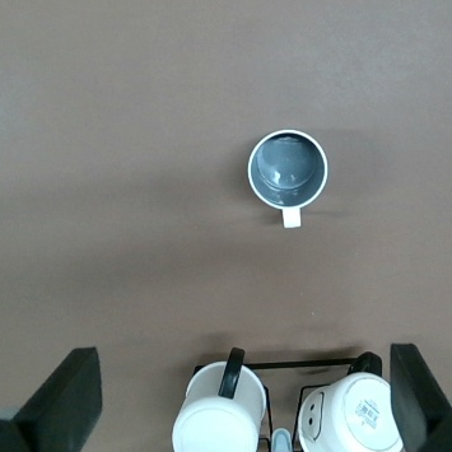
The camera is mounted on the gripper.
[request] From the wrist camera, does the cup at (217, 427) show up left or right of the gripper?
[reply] Left
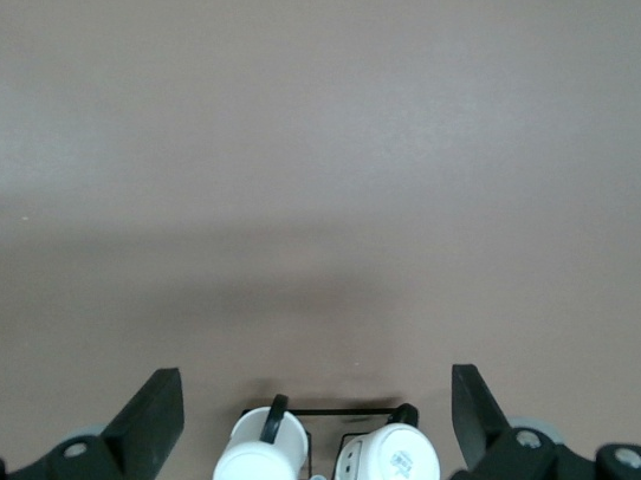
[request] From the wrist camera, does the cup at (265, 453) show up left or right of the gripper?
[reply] Left
